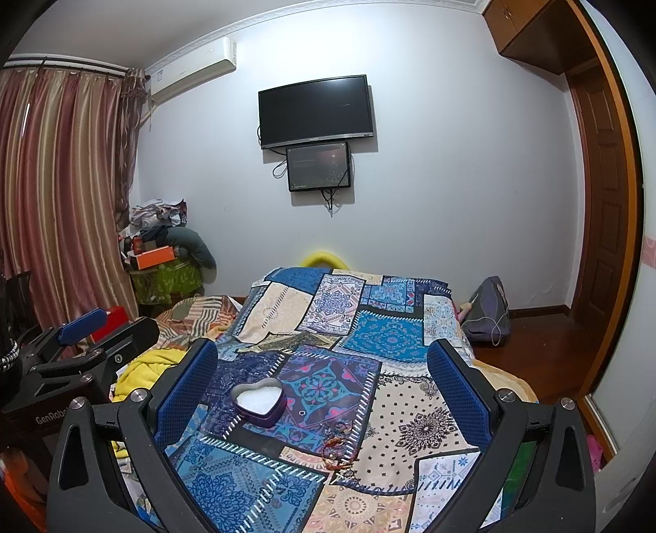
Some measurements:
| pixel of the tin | (x=258, y=402) |
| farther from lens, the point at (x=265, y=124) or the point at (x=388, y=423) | point at (x=265, y=124) |
